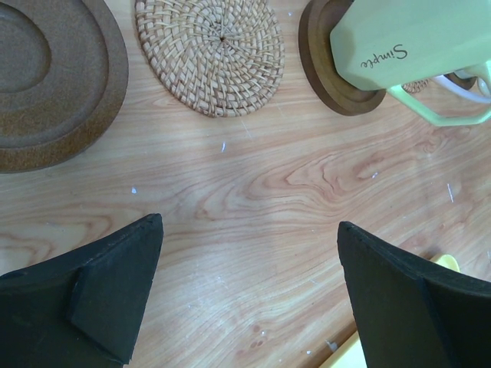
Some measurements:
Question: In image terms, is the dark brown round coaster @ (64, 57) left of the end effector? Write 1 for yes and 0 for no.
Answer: 1

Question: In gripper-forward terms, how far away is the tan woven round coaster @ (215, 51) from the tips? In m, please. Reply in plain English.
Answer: Looks like 0.108m.

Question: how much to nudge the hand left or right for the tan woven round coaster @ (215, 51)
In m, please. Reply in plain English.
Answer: For the tan woven round coaster @ (215, 51): 0.024m left.

